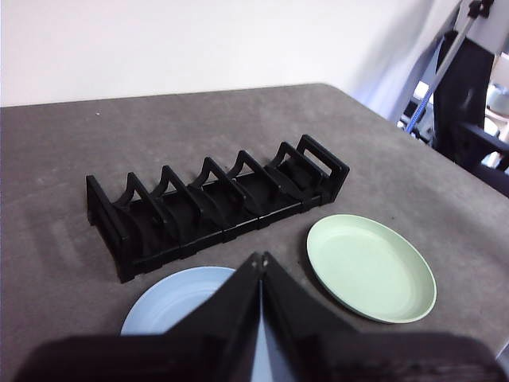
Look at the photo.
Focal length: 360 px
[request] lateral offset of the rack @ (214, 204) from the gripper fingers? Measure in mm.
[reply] Best guess: 70 millimeters to the left.
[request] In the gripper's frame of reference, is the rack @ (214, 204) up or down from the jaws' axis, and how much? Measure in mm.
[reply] In the tool frame, the vertical correction needed to align with the rack @ (214, 204) is 136 millimeters down.
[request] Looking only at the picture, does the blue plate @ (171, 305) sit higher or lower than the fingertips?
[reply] The blue plate @ (171, 305) is lower in the picture.
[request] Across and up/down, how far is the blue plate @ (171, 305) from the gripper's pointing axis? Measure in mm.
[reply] Move 104 millimeters to the left and 202 millimeters down.
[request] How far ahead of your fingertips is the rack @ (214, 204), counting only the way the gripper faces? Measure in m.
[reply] 0.387 meters from the fingertips.
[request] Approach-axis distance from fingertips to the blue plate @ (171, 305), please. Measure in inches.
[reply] Approximately 9.3 inches.
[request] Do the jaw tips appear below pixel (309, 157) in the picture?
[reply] Yes.
